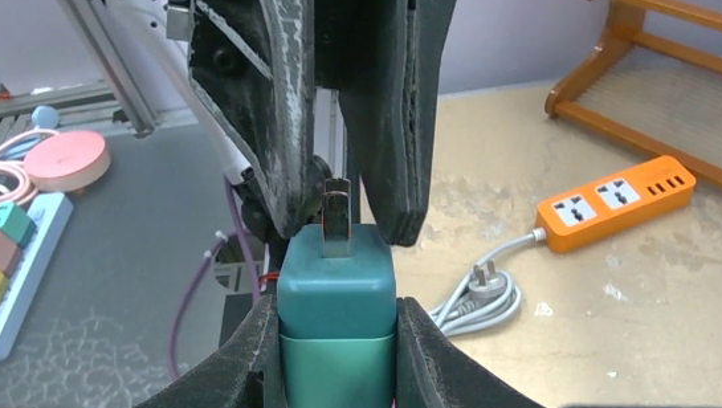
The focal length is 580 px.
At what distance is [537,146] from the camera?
702 millimetres

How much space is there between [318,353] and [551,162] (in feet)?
1.983

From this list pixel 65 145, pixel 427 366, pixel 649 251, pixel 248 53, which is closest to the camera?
pixel 427 366

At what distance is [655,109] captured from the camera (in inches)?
27.77

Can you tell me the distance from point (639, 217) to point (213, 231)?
1.553 feet

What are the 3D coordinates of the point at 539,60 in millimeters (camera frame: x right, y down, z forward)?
(241, -193, 800)

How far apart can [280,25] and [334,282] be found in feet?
0.187

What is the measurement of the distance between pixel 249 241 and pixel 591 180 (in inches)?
15.50

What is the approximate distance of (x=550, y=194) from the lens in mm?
650

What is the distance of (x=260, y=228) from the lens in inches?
21.70

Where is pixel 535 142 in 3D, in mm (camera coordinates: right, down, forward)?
(210, -73, 706)

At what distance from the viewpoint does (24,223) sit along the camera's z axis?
0.689 m

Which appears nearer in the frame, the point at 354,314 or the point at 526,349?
the point at 354,314

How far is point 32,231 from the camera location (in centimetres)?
69.9

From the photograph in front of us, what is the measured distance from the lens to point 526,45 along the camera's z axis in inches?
30.87

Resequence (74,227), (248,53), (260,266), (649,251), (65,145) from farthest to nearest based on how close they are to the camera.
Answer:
(65,145) > (74,227) > (260,266) > (649,251) > (248,53)

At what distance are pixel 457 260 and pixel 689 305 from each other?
221mm

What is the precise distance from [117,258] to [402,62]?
2.109 ft

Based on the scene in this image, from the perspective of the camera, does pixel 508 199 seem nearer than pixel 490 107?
Yes

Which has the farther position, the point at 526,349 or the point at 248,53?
the point at 526,349

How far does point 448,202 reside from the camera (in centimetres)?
66.9

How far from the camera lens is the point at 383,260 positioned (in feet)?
0.433

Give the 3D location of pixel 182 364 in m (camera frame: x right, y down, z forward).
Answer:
(-0.185, 0.166, 0.578)
